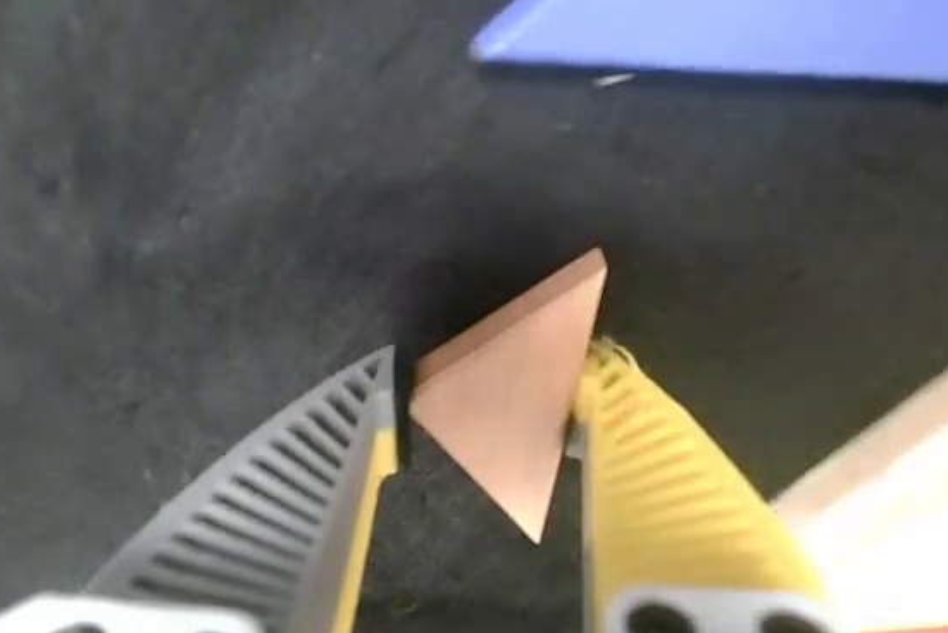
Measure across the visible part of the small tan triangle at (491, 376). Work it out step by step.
True span ≈ 2.3 cm
Endpoints: (422, 359), (572, 396)
Span in pixels = √((572 - 422)² + (396 - 359)²) = 154 px
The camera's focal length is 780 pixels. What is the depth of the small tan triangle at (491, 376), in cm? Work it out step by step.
Depth = focal length · true span / span in pixels = 780 · 2.3 / 154 = 11.6 cm
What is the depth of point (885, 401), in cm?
13.0
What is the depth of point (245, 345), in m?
0.127
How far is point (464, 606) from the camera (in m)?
0.158
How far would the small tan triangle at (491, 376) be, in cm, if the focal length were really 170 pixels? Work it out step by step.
Depth = focal length · true span / span in pixels = 170 · 2.3 / 154 = 2.5 cm
